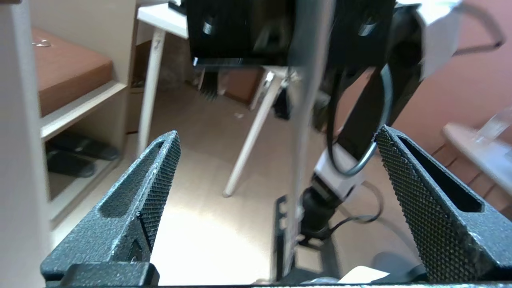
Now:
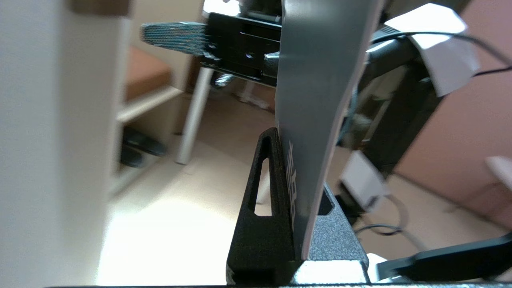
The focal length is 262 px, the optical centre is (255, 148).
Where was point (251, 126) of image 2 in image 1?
[211, 114]
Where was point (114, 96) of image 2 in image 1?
[26, 108]
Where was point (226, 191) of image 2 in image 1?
[192, 189]
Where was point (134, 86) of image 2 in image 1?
[66, 86]
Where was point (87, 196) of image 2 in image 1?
[15, 233]
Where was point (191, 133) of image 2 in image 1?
[145, 131]
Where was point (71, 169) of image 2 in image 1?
out of view
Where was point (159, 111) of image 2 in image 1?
[104, 111]
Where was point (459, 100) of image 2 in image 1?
hidden
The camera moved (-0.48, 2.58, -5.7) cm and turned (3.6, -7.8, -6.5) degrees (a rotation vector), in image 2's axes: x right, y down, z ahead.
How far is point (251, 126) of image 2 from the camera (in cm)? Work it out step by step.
In image 1: (211, 114)
Lens distortion: small
With the camera's turn undone = (211, 114) rotated by (-3.6, 7.8, 6.5) degrees = (250, 128)
Disparity in y = 128 - 126 = 2 px, too small to triangulate
Depth by eye ≈ 201.8 cm
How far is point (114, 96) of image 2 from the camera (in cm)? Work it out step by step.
In image 1: (26, 108)
Lens distortion: small
With the camera's turn undone = (26, 108) rotated by (-3.6, 7.8, 6.5) degrees = (89, 107)
Disparity in x = 89 - 114 = -25 px
Pixels from centre = 89 - 255 = -166 px
Depth = (focal length * move right - pixels from centre * move ahead) / disparity = (262 * (-0.48) - (-166) * (-5.7)) / (-25) = (-125.76 - 946.2) / (-25) = -1071.96 / (-25) = 42.9 cm
